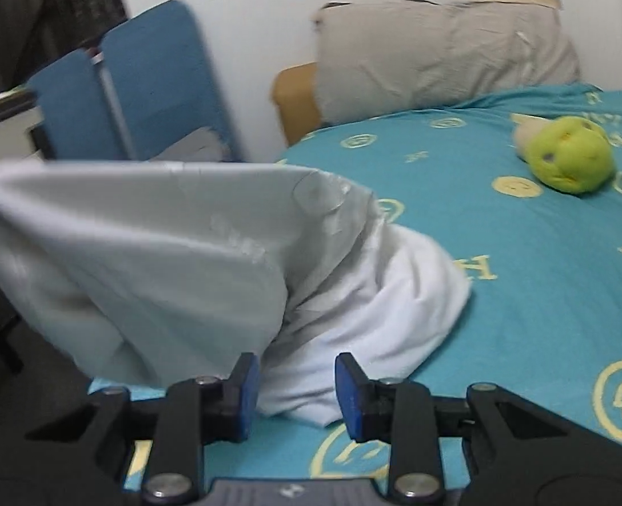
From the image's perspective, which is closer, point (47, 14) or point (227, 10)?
point (227, 10)

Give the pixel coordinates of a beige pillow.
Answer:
[447, 56]

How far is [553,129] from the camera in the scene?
19.78 inches

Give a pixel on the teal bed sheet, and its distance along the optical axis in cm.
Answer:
[562, 262], 37.6 cm

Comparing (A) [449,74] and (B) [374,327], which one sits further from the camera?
(A) [449,74]

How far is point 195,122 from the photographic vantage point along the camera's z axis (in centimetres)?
129.1

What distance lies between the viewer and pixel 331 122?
42.18 inches

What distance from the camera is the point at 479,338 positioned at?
319 millimetres

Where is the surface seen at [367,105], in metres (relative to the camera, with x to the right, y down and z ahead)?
(0.142, -0.365, 1.004)

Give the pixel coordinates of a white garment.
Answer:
(173, 250)

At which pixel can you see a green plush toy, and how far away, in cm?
[567,153], 48.0 cm

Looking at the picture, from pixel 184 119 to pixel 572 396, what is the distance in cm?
131.4

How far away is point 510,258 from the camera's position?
0.401 meters

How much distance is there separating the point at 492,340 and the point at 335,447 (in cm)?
15.1

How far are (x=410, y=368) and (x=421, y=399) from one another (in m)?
0.222

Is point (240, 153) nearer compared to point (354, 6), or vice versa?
point (354, 6)

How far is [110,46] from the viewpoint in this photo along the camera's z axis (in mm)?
1202

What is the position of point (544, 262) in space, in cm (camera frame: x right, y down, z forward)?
(23.6, 0.8, 38.3)

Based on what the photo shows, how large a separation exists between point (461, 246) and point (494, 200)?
121mm

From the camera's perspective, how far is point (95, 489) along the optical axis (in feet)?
0.162

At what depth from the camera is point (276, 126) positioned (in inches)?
51.19
